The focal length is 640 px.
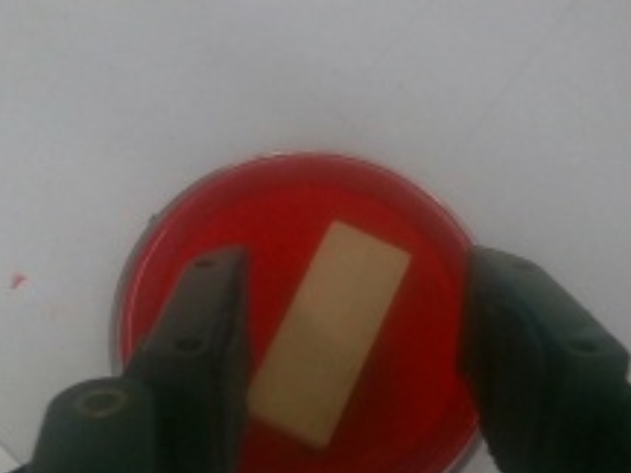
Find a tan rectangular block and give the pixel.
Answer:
(331,328)

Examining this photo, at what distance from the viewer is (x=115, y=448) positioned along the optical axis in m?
0.06

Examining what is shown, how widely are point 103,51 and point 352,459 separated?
11.8cm

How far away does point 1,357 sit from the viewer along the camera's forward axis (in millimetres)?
134

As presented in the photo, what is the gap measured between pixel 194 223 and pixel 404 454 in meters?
0.06

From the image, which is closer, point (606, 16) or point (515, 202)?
point (515, 202)

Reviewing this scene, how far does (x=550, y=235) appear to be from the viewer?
0.15 metres

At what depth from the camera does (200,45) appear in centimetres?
16.6

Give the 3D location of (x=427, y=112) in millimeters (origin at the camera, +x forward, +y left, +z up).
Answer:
(162, -28, 31)

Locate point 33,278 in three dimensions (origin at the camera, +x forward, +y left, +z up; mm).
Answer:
(141, 64, -10)

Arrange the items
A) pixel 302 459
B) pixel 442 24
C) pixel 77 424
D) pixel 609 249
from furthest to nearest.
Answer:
pixel 442 24, pixel 609 249, pixel 302 459, pixel 77 424

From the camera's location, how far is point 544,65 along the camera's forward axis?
169 millimetres

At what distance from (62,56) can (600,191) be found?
13.8cm

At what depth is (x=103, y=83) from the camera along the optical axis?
16.0 centimetres

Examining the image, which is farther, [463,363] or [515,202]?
[515,202]

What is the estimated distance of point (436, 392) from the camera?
12.3 cm

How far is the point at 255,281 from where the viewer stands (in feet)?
0.43

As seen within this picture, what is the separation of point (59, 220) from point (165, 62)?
0.159ft
